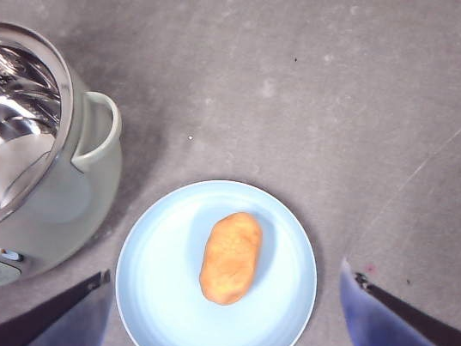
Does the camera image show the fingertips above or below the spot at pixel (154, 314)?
Above.

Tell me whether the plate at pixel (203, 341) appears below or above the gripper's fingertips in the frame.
Below.

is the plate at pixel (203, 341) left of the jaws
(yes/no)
Yes.

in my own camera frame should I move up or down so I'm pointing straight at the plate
Down.

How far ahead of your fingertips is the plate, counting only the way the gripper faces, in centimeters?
~19.3 cm.

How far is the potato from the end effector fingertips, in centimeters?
~22.2 cm.

